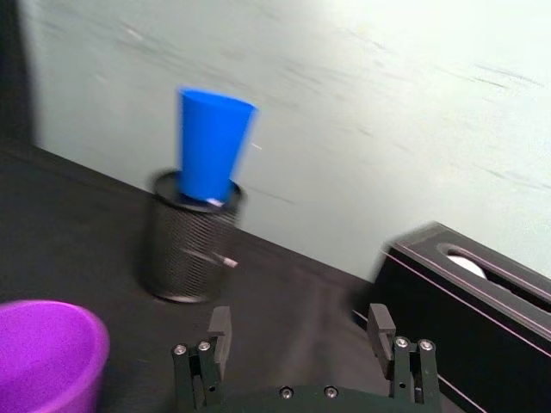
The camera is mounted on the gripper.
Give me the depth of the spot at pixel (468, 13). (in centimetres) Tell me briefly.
Close to 49.9 cm.

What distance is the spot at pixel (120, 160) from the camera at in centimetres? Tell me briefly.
Roughly 82.1 cm from the viewpoint.

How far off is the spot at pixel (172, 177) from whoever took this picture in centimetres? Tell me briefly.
30.9 cm, roughly.

